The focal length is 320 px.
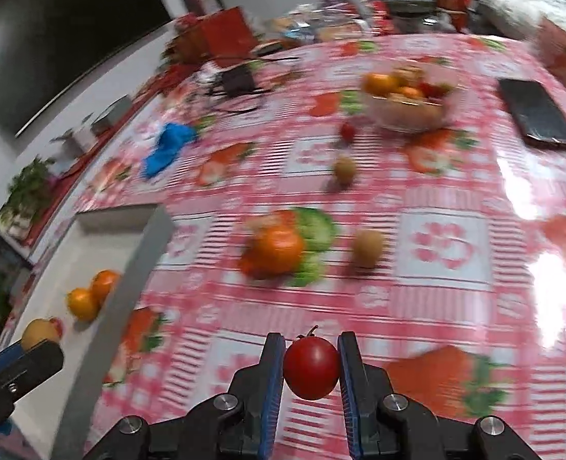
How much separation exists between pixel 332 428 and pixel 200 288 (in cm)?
15.8

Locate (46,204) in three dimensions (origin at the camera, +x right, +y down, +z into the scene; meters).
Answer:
(-1.319, -0.176, 1.402)

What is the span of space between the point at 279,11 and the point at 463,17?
294.5cm

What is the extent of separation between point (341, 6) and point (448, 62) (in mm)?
757

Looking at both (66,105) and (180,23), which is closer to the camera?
(66,105)

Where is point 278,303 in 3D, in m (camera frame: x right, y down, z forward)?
(-0.004, 0.053, 0.224)

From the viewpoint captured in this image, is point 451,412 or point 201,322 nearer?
point 451,412

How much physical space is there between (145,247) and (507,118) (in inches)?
16.20

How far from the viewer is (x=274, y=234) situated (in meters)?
0.230

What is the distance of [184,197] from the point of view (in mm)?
367

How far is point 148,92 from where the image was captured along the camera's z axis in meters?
2.060

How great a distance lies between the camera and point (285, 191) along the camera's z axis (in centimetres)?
30.6

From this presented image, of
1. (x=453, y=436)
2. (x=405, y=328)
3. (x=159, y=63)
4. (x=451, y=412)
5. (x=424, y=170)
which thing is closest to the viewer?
(x=453, y=436)

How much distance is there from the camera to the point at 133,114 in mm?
1852

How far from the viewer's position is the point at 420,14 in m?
0.658

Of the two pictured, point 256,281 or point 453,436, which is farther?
point 256,281

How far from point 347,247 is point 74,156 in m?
2.022

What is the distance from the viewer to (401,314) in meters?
0.185

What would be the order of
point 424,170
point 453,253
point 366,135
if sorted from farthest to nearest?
point 366,135, point 424,170, point 453,253

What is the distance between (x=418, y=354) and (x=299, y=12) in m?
1.193

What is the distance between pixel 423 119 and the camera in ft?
0.920

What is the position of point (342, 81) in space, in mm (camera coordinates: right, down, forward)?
(86, -231, 444)

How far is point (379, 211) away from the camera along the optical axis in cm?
24.8
